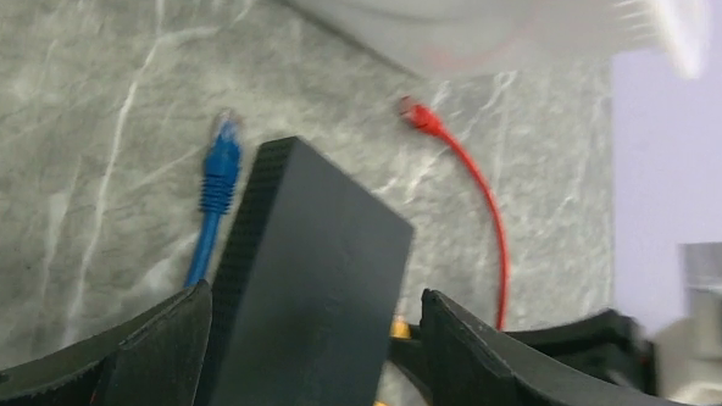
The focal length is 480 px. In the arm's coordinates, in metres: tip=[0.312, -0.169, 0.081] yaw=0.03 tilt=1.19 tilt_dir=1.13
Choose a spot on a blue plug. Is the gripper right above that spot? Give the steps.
Blue plug: pixel (222, 159)
Where the gripper would land: (225, 294)
Offset right in the picture ≈ 0.003 m
Offset up in the picture ≈ 0.055 m
Picture right, in the arm's axes = (cos(yaw), sin(yaw)) = (cos(0.03), sin(0.03)) = (1.000, 0.030)
Picture up, in the arm's axes = (-sin(yaw), cos(yaw)) = (-0.030, 1.000)
Move = offset right × picture right + offset up × picture up = 0.003 × (1.000, 0.030) + 0.055 × (-0.030, 1.000) = (0.001, 0.055) m
Goal = tip + move = (0.312, -0.169) + (0.001, 0.055) = (0.313, -0.114) m
Distance to move = √(0.001² + 0.055²) = 0.055 m
Lined up (within 0.02 m)? 0.055 ≥ 0.02, so no
